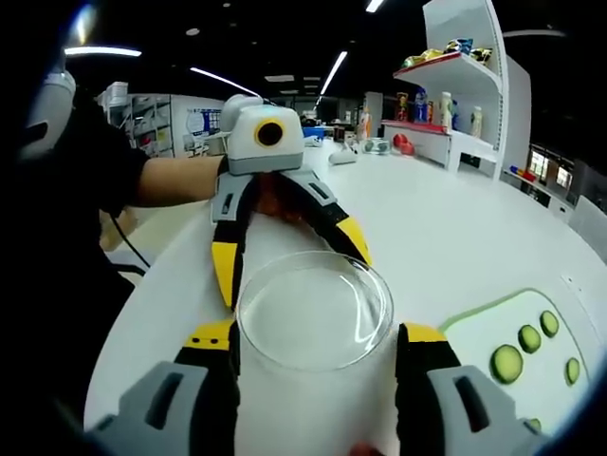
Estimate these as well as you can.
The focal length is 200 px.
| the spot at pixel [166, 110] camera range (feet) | 9.8 |
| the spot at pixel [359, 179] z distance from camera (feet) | 1.4 |
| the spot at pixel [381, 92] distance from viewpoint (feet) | 15.4 |
